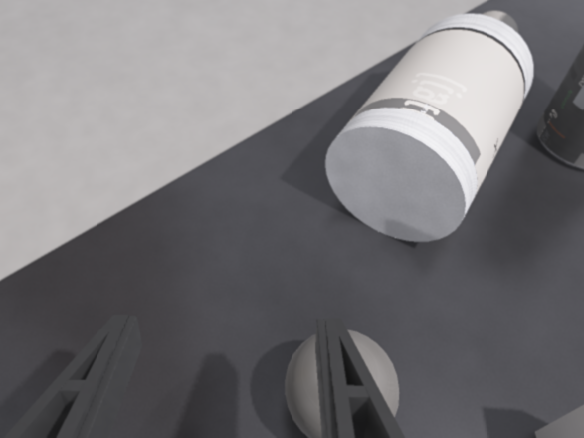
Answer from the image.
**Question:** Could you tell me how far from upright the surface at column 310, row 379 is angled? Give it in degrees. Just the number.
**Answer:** 53

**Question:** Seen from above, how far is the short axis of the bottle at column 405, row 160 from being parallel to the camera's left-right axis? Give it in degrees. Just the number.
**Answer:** 30

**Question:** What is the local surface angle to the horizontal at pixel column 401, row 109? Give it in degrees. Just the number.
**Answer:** 14

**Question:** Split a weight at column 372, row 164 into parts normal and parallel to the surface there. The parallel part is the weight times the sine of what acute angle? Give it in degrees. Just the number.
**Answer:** 90

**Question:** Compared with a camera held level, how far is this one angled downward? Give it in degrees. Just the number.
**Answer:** 53

